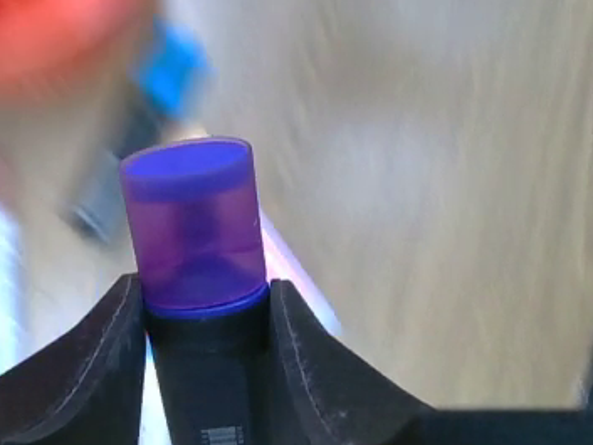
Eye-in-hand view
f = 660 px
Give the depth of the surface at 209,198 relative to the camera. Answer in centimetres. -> about 12.4 cm
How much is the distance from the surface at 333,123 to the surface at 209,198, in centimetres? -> about 22.6 cm
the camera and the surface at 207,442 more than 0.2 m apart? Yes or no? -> no
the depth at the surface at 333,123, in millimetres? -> about 342 mm
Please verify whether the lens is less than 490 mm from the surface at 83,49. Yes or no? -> yes
